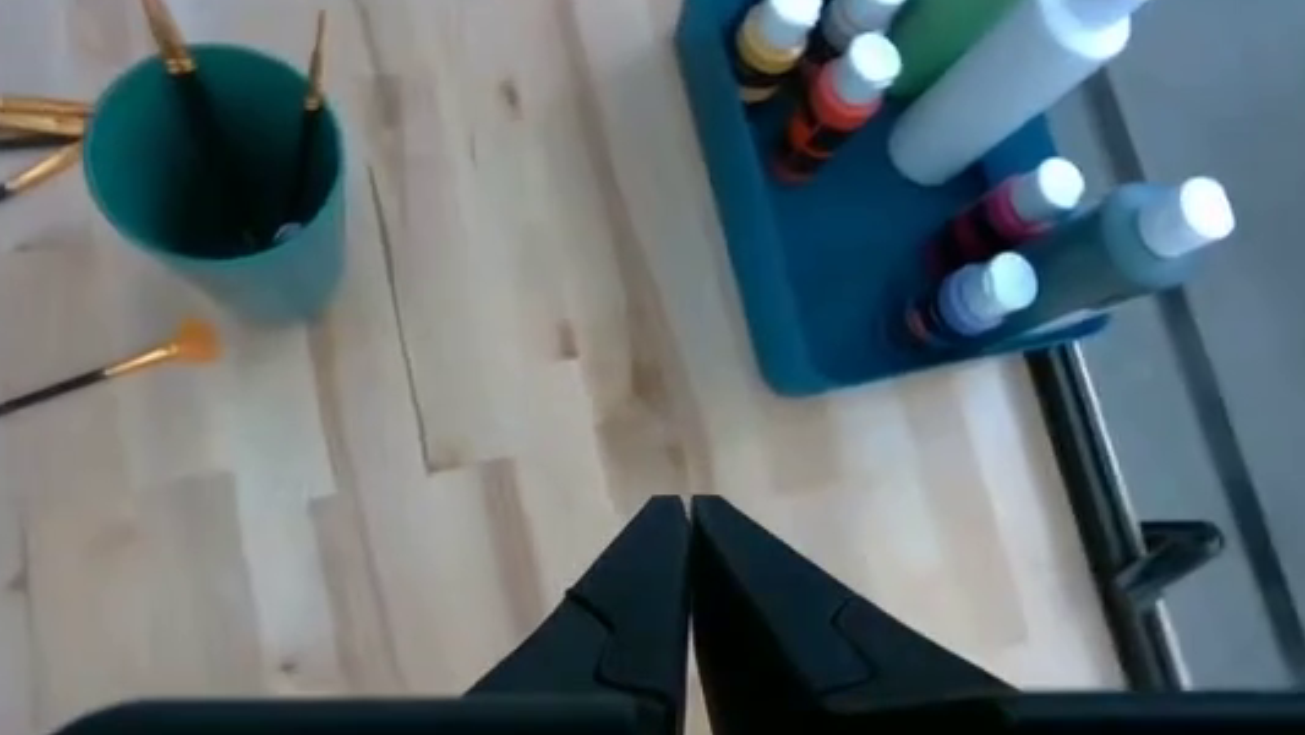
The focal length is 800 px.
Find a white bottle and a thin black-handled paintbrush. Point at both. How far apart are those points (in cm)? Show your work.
White bottle: pixel (1054, 40), depth ≈ 36.4 cm
Thin black-handled paintbrush: pixel (194, 346), depth ≈ 38.0 cm
Difference in the image plane ≈ 42.8 cm
Depth difference = 38.0 - 36.4 = 1.6 cm
Total distance = √(difference in the image plane² + depth difference²) = √(42.8² + 1.6²) = 42.8 cm
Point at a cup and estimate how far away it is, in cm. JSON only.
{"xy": [177, 202], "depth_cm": 32.8}
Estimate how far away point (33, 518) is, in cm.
35.1
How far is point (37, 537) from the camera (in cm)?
35.0
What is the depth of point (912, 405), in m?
0.461
